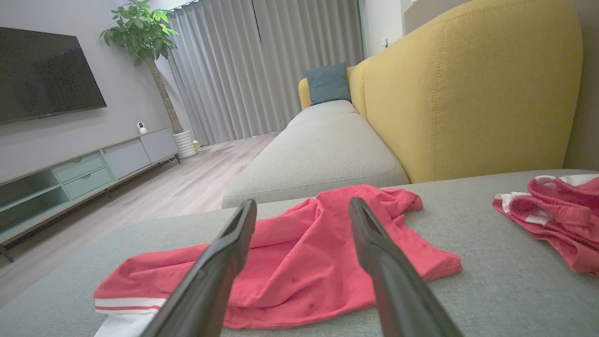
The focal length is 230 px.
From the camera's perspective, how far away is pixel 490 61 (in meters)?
0.42

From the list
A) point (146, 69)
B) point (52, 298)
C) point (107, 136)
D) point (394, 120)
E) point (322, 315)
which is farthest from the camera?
point (146, 69)

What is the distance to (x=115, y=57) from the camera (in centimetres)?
265.6

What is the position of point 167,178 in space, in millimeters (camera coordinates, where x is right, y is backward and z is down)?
(-1444, -2501, -98)

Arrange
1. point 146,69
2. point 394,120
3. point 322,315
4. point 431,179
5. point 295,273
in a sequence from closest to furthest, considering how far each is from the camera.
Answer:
1. point 322,315
2. point 295,273
3. point 431,179
4. point 394,120
5. point 146,69

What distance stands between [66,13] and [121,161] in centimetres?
158.8

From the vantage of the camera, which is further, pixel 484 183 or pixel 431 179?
pixel 431 179

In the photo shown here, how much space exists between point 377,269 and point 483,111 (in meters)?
0.54

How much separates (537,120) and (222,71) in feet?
12.97

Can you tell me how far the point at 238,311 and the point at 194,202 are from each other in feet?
5.21

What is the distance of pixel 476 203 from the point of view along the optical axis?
12.69 inches

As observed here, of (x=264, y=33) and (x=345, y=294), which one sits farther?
(x=264, y=33)

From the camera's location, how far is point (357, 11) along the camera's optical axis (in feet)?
10.13

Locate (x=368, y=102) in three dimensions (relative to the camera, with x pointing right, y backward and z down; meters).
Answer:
(0.383, -1.284, -0.475)

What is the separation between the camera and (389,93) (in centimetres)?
77.3

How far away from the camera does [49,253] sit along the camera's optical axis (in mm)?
1384

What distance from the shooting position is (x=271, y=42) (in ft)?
11.01

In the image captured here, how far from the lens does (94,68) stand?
2.40 m

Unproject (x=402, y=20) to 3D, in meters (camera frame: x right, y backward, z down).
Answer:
(0.686, -1.509, -1.120)

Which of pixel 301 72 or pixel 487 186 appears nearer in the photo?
pixel 487 186

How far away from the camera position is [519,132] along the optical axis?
0.46 meters

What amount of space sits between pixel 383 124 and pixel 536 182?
728 millimetres

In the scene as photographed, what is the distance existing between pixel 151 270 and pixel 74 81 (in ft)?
9.67
